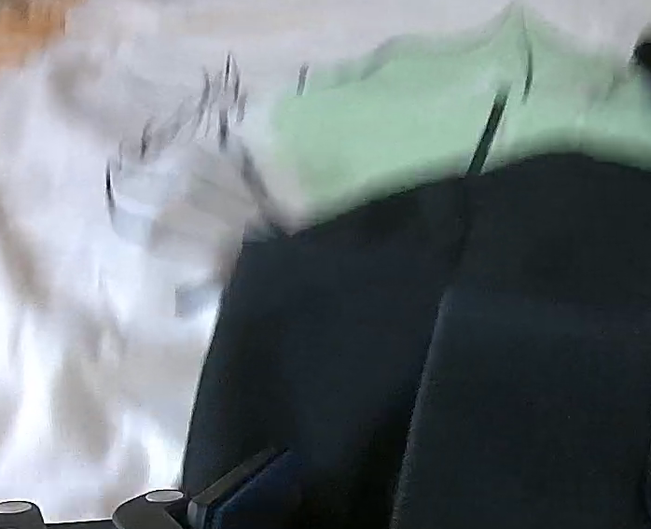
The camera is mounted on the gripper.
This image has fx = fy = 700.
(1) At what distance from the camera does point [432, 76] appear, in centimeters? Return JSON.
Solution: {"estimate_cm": 36.8}
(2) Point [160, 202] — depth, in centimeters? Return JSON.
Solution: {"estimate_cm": 26.0}
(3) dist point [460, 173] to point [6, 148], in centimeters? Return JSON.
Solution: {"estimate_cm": 24.3}
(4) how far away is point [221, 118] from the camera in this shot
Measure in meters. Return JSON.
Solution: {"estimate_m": 0.329}
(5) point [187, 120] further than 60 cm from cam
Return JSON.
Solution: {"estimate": false}
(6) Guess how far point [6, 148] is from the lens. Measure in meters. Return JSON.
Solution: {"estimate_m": 0.345}
